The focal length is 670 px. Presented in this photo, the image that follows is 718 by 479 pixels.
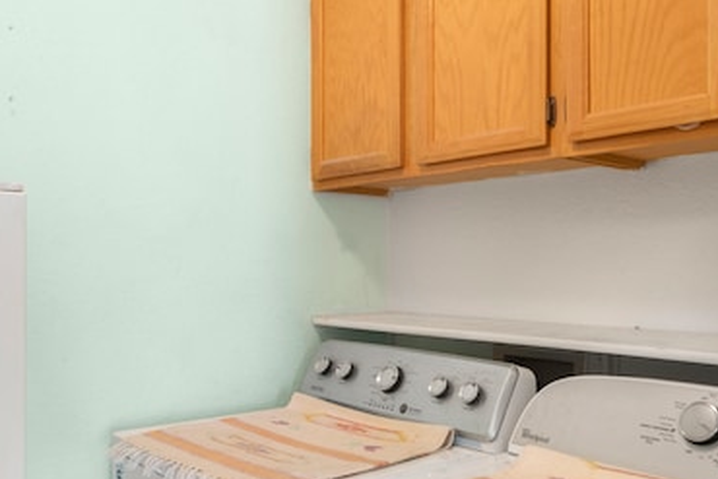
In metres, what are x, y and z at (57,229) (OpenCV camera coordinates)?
(-0.69, -0.02, 1.54)

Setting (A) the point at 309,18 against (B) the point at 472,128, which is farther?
(A) the point at 309,18

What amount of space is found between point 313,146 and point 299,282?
0.40 metres

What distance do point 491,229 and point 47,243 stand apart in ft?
3.72

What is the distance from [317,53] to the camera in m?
1.96

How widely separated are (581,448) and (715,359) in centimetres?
29

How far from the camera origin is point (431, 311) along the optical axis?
6.58 ft

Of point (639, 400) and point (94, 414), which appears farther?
point (94, 414)

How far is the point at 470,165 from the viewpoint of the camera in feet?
5.12

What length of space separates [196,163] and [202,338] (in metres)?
0.46

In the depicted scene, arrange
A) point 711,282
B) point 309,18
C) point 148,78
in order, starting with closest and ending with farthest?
point 711,282 → point 148,78 → point 309,18

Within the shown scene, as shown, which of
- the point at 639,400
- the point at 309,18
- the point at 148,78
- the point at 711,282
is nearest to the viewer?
the point at 639,400

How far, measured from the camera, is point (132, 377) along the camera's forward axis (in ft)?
5.34

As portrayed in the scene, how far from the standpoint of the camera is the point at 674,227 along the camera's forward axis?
1487mm

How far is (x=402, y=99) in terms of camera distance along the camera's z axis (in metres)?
1.70

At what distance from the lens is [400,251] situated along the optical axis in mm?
2130

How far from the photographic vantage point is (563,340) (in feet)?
4.41

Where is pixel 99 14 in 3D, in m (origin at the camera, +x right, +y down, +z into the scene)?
(-0.61, -0.53, 1.63)

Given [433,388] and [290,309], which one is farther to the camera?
[290,309]

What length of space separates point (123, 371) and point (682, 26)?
1.40 metres

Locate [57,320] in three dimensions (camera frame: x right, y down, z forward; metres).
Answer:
(-0.69, 0.19, 1.52)

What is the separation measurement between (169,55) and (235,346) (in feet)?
2.54

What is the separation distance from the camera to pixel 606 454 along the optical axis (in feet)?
3.90
